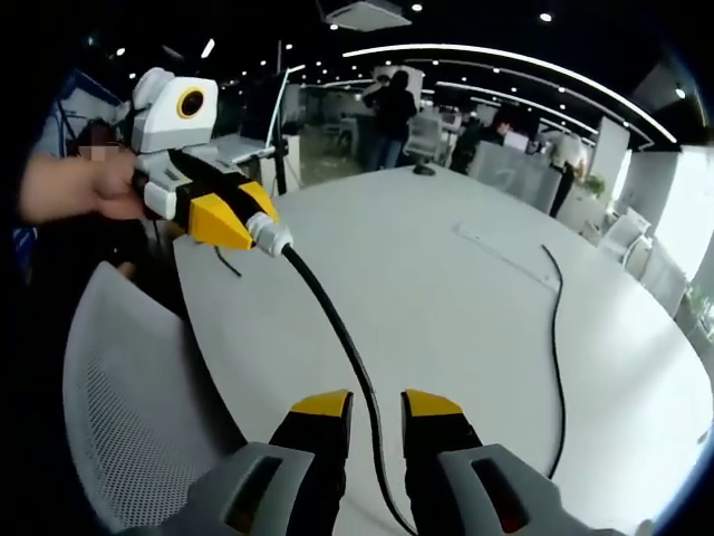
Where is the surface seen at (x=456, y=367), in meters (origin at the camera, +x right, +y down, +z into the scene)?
(0.115, 0.117, 0.274)

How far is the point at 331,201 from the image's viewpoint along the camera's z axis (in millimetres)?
629

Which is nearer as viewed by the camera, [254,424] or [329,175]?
[254,424]

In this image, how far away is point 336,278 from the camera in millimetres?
389

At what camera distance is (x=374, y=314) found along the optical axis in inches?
13.24

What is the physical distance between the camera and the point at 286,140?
683 mm

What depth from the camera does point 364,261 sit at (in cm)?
43.0

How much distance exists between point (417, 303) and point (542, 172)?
99.6 centimetres

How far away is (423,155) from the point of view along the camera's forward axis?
2.641 meters

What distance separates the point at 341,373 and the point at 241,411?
13.0 centimetres

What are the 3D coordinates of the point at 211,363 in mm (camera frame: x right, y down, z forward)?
(-204, 113, 246)

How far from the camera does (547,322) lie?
337 mm

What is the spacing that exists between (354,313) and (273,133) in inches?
25.81

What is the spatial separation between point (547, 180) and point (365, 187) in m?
0.846

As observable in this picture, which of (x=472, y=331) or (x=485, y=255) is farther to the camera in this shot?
(x=485, y=255)

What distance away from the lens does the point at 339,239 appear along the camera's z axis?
483 millimetres

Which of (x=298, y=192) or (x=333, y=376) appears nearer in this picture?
(x=333, y=376)

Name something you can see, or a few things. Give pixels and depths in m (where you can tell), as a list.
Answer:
- cable [336, 324]
- mesh chair [123, 414]
- gland [271, 237]: 0.112 m
